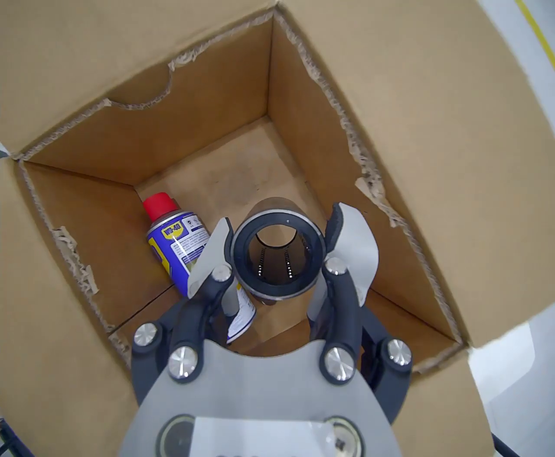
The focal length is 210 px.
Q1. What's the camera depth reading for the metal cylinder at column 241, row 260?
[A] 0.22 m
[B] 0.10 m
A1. [B] 0.10 m

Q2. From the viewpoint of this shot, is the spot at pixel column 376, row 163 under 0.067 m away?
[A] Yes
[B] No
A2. [B] No

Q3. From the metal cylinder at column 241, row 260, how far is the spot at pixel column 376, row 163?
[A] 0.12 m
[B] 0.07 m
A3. [A] 0.12 m

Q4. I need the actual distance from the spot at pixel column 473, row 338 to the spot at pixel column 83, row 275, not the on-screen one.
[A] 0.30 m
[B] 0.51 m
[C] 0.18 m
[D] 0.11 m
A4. [A] 0.30 m

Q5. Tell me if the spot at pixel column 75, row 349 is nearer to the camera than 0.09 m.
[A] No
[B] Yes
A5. [A] No

